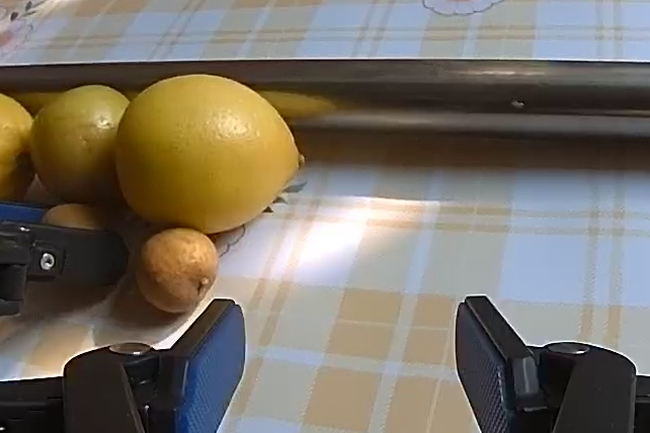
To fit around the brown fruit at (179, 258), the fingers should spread 2.7 centimetres.
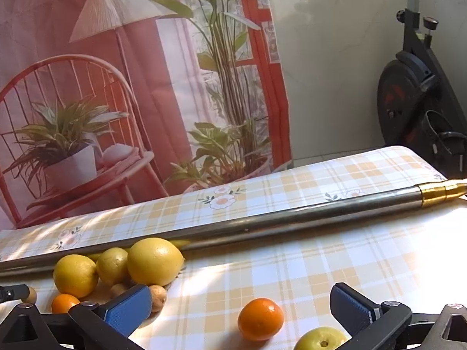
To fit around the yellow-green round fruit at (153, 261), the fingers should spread 6.0 centimetres.
